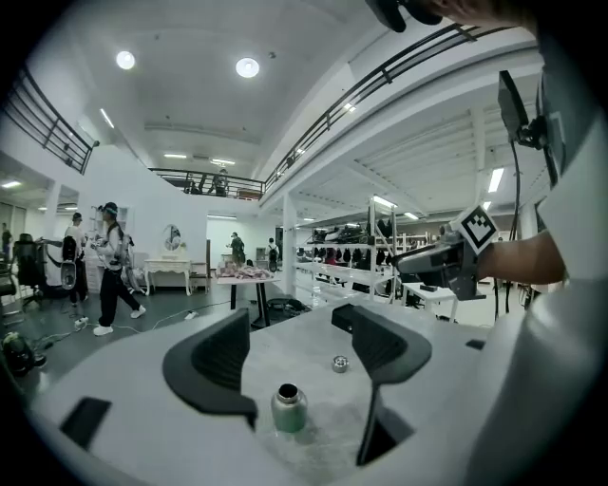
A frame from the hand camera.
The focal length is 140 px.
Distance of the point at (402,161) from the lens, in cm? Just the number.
219
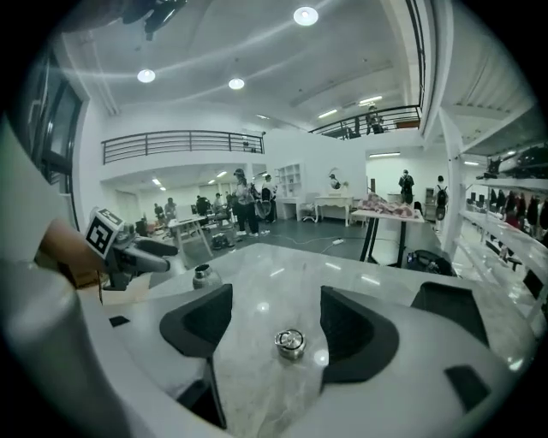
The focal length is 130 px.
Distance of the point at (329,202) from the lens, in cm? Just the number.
345
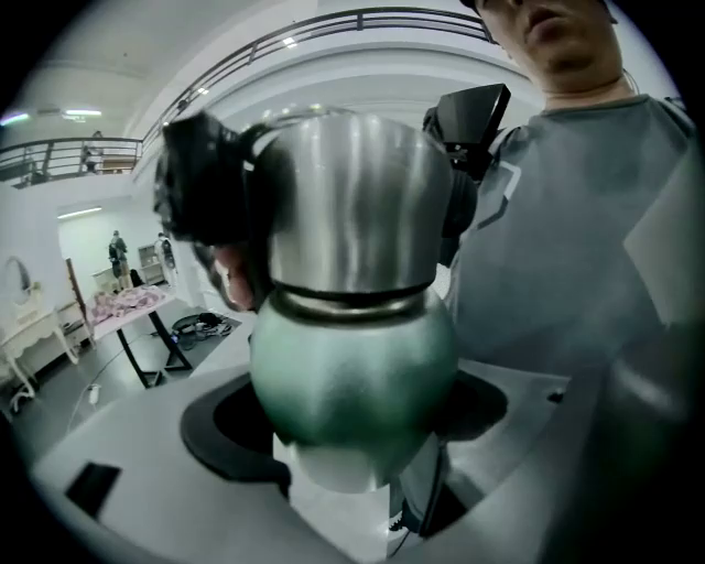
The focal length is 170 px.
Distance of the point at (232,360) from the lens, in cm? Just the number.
53
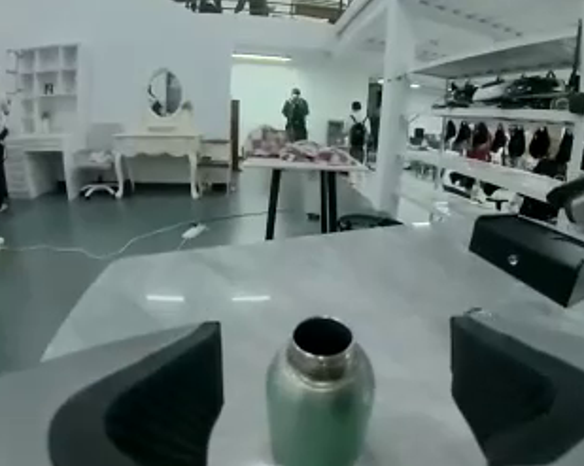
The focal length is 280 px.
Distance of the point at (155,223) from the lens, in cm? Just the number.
273
